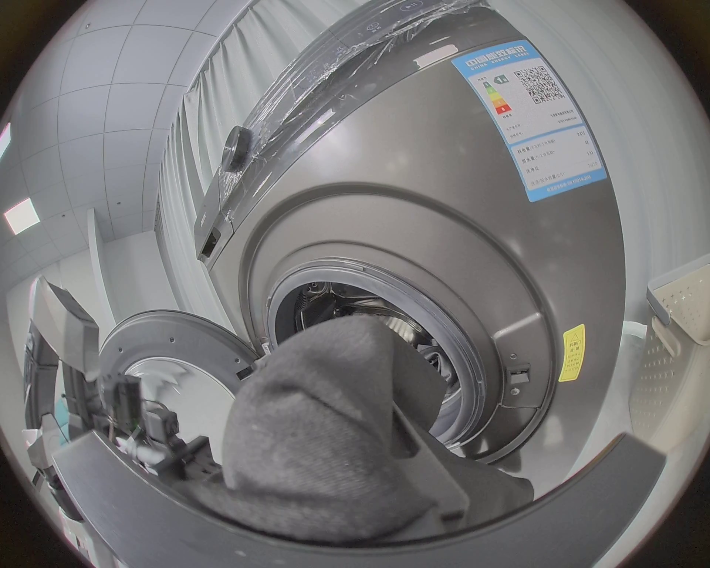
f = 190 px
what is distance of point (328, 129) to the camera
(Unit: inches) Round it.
Estimated at 5in.
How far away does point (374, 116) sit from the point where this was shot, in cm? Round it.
11cm from the camera.
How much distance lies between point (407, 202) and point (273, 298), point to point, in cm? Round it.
Roughly 21cm in a straight line.
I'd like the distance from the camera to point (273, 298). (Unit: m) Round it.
Maybe 0.26m.
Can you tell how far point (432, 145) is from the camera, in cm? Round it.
The camera is 10cm from point (432, 145).
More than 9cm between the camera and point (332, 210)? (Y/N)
Y.
